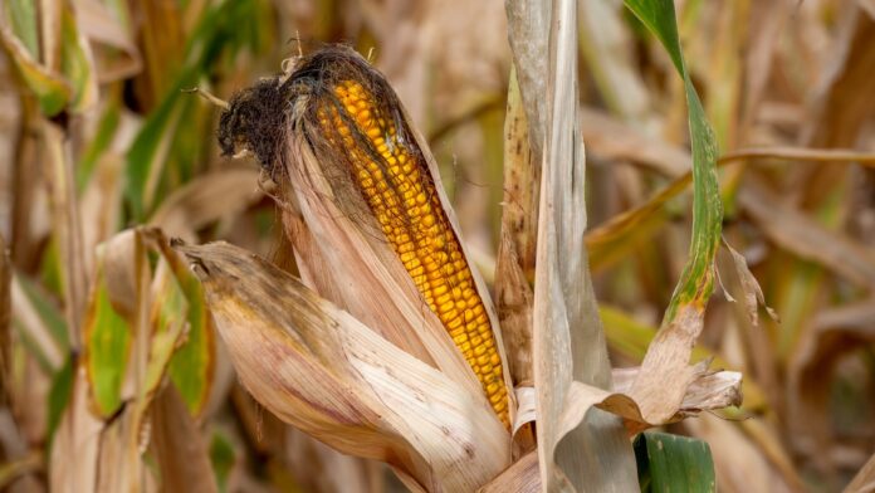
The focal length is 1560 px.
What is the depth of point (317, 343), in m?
0.661
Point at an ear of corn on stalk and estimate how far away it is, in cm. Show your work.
Location: (381, 184)
Edge pixels: (291, 74), (509, 421)
Size in the image = √((509 − 291)² + (421 − 74)²) = 410 px
Actual size ≈ 17.5 cm
Depth = focal length × actual size / size in the image = 1560 × 17.5 / 410 = 66.6 cm
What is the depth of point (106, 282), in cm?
89.9
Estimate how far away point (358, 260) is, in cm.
67.9
